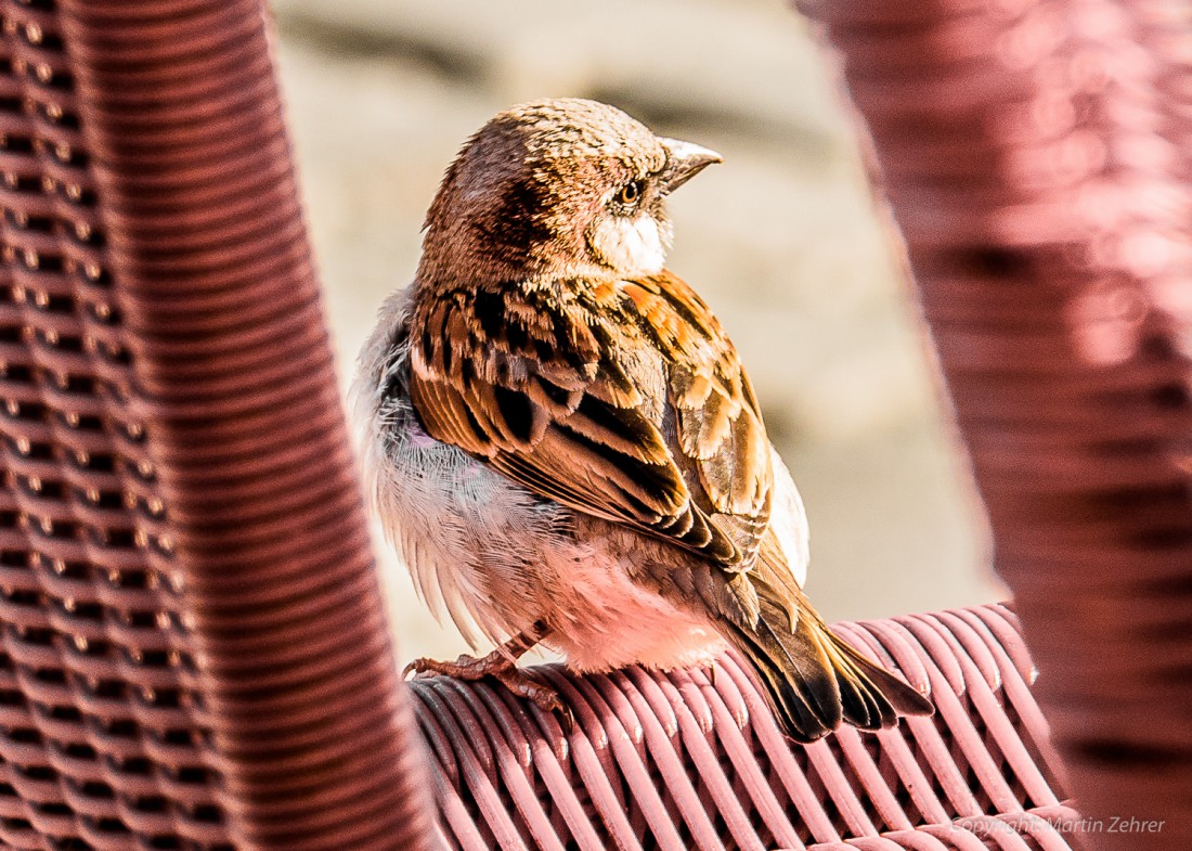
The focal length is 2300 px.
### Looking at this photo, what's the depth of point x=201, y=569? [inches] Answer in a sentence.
The depth of point x=201, y=569 is 8.2 in.

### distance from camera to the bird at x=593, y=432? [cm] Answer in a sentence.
The bird at x=593, y=432 appears at a camera distance of 35.3 cm.

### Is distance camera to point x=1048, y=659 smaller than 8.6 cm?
No

